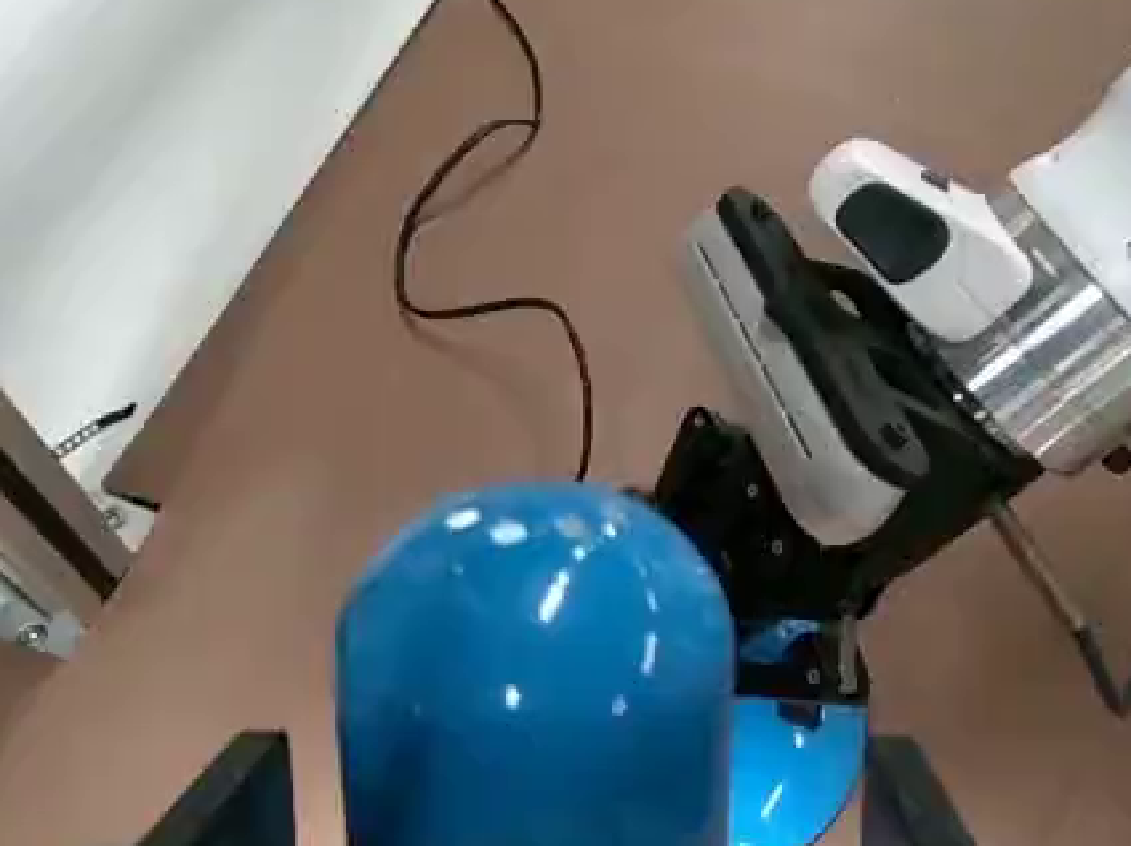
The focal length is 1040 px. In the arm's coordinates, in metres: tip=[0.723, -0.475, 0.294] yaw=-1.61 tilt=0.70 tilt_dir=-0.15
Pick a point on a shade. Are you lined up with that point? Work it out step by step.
Shade: at (533, 740)
Going straight down, the gripper lands at: (584, 756)
Error right in the picture ≈ -0.007 m
Error up in the picture ≈ -0.008 m
Picture right, in the arm's axes = (cos(yaw), sin(yaw)) = (cos(-1.61), sin(-1.61)) = (-0.039, -0.999)
Picture up, in the arm's axes = (-sin(yaw), cos(yaw)) = (0.999, -0.039)
Move = error right · picture right + error up · picture up = -0.007 · (-0.039, -0.999) + (-0.008) · (0.999, -0.039) = (-0.008, 0.007) m
Goal = tip + move = (0.723, -0.475) + (-0.008, 0.007) = (0.715, -0.468) m
Length of the move = √((-0.008)² + 0.007²) = 0.011 m
Lined up (within 0.02 m)? 0.011 < 0.02, so yes
